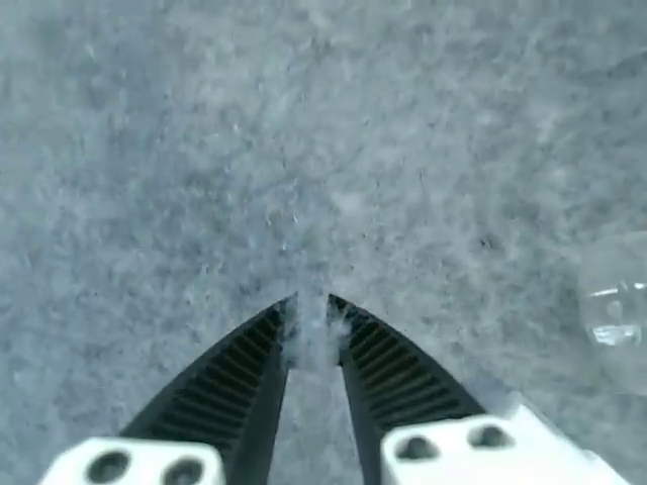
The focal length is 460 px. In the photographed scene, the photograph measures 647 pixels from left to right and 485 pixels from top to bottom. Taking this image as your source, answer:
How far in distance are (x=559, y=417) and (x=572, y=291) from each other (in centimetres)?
3.8

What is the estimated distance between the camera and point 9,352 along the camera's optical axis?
0.166m

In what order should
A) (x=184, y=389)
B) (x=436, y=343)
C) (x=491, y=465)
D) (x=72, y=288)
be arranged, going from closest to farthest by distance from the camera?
(x=491, y=465), (x=184, y=389), (x=436, y=343), (x=72, y=288)

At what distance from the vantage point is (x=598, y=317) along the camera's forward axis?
0.457ft

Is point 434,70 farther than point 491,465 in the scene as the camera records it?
Yes

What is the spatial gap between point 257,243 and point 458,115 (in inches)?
3.16

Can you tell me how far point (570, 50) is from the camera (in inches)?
5.91

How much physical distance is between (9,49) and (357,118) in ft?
0.469

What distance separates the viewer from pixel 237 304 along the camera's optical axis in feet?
0.510

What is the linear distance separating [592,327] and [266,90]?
0.434ft

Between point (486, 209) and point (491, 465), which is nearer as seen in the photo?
point (491, 465)

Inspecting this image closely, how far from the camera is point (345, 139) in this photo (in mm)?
157

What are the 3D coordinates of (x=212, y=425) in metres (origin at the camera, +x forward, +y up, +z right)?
(0.084, -0.034, -0.020)

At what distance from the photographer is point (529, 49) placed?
0.152 metres

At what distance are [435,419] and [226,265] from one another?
95 millimetres

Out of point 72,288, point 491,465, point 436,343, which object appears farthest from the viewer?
point 72,288

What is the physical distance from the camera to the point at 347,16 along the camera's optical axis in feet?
0.532

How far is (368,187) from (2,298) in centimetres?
14.0

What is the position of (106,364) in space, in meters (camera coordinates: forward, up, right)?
(0.160, -0.043, -0.076)

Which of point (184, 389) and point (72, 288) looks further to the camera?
point (72, 288)

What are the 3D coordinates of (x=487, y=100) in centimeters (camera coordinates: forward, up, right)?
(15.2, 4.7, 5.4)

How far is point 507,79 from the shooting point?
0.498 ft

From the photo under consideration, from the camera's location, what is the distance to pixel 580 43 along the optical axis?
5.90 inches
